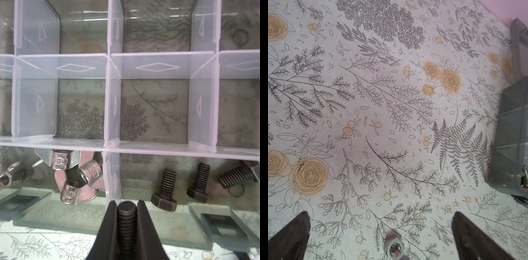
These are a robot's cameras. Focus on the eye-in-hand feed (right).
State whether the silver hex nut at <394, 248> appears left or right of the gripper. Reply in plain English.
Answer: To bring the tool in line with the silver hex nut at <394, 248>, nudge it right.
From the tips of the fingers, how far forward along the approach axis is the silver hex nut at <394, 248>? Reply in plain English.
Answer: Along where the gripper points, the separation between its tips and the silver hex nut at <394, 248> is 4.2 cm.
